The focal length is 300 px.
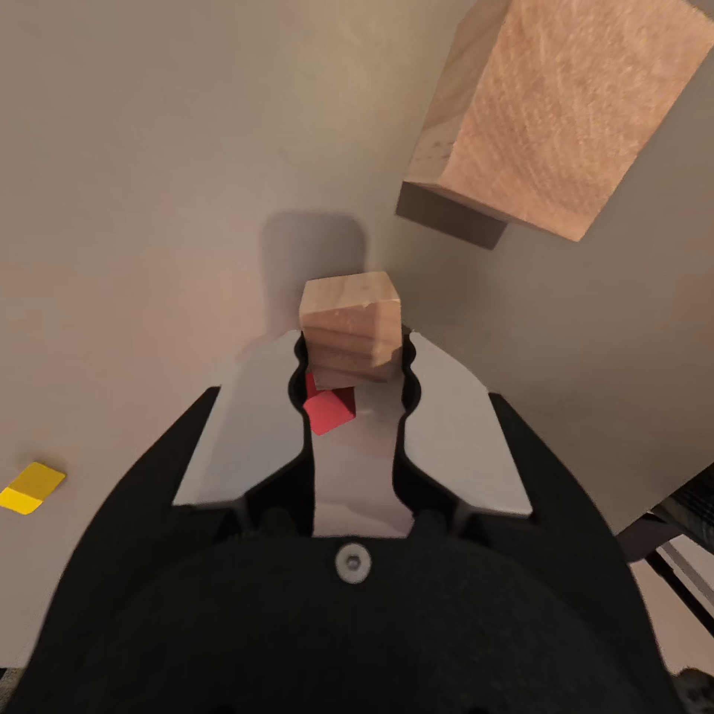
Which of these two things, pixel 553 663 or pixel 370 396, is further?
pixel 370 396

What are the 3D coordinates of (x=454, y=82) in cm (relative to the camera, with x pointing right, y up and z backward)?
(3.0, 8.5, -9.2)

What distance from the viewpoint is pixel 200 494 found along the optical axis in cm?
6.3

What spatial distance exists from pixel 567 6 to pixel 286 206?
10.0 cm

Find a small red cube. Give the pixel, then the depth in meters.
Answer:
(328, 413), 0.157 meters

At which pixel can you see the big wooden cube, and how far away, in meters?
[541,116], 0.077 meters

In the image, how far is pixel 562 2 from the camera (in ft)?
0.22

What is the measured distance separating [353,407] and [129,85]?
0.516 ft

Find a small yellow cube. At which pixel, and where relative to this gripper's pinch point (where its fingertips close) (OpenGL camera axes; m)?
(31, 486), offset (-0.200, -0.090, -0.041)

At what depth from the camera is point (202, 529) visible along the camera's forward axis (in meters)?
0.06

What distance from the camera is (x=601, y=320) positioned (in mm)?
167

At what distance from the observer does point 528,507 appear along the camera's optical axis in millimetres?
62

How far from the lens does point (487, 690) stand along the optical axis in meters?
0.04

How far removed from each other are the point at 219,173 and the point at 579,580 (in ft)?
0.53

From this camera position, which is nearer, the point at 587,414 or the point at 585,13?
the point at 585,13

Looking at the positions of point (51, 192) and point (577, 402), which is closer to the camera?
point (51, 192)

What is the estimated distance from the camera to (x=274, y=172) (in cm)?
12.2

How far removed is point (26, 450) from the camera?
0.19m

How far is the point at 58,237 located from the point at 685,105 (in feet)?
0.86

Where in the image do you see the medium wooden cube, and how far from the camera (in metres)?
(347,332), 0.118 metres

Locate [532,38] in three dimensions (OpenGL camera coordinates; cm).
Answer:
(4.1, 7.4, -6.9)
